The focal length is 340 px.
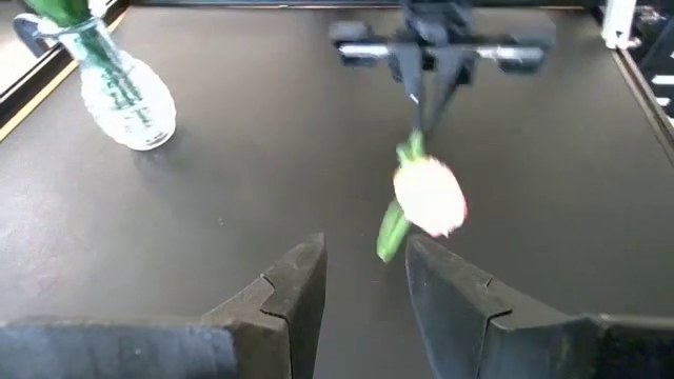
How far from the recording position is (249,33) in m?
0.49

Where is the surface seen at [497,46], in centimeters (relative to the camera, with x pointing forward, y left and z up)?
(27.8, -13.0, 12.0)

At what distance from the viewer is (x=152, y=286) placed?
0.888ft

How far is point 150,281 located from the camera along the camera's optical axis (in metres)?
0.27

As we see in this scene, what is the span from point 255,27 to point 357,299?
0.42 meters

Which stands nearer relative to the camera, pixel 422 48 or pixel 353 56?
pixel 422 48

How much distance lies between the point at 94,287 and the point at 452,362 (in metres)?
0.30

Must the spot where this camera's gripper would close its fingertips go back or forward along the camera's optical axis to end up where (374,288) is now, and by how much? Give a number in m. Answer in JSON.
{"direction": "forward", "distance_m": 0.146}

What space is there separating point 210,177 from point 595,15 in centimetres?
53.1

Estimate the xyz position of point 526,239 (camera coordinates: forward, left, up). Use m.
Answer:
(0.269, -0.148, -0.037)

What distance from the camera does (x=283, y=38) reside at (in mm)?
472

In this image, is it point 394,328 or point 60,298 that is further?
point 60,298

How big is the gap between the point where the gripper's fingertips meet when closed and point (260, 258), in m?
0.19

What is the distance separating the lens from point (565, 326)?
0.144 feet

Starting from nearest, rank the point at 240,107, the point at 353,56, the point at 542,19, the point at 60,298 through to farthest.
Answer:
1. the point at 60,298
2. the point at 353,56
3. the point at 240,107
4. the point at 542,19

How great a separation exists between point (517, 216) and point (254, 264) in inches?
8.66

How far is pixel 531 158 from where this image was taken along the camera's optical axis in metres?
0.32

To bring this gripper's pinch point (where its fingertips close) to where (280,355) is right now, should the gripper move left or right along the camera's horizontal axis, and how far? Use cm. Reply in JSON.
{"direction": "left", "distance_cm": 1.8}

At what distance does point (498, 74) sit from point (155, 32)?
49.1 centimetres

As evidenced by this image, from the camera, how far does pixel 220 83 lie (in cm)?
42.3

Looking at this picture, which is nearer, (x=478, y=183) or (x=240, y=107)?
(x=478, y=183)

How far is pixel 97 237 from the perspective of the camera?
303mm

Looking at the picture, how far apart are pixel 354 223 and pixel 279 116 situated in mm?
162

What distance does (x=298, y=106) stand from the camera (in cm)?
38.5

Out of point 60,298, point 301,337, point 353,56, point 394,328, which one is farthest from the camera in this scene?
point 353,56

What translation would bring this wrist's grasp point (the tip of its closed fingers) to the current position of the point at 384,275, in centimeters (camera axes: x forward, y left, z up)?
(15.1, -2.5, -4.4)

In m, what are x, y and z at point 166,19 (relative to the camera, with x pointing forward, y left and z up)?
(0.536, 0.274, 0.275)
